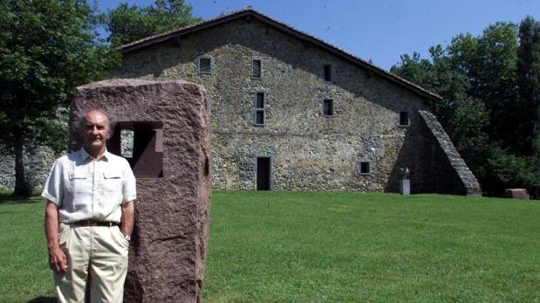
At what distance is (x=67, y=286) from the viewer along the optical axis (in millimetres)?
3387

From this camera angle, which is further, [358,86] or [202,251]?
[358,86]

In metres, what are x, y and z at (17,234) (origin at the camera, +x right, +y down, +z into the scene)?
(-4.48, 1.47, 9.16)

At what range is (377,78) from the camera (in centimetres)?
2628

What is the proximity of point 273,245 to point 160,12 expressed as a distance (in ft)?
126

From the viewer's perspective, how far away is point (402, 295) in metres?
5.43

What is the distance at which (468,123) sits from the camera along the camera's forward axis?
35.0 metres

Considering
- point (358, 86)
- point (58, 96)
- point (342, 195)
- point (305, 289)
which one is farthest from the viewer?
point (358, 86)

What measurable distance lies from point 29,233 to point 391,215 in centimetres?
865

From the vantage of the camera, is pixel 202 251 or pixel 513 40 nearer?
pixel 202 251

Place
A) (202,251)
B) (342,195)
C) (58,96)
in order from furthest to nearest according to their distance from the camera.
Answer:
(342,195) > (58,96) > (202,251)

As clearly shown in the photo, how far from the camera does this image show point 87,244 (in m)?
3.37

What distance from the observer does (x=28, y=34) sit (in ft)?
52.6

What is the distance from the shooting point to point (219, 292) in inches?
214

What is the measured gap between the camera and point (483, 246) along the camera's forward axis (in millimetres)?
8578

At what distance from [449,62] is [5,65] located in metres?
37.2

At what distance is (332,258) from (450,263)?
1604mm

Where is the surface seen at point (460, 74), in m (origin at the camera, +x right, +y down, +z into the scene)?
(14.31, -5.78, 38.78)

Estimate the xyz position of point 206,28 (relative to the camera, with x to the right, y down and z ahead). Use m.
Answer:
(-2.99, -5.78, 24.20)

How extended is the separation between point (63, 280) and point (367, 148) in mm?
23551

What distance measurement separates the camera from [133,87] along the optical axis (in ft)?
13.8

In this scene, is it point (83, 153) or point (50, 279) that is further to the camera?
point (50, 279)

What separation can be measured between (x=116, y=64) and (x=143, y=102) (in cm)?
1609
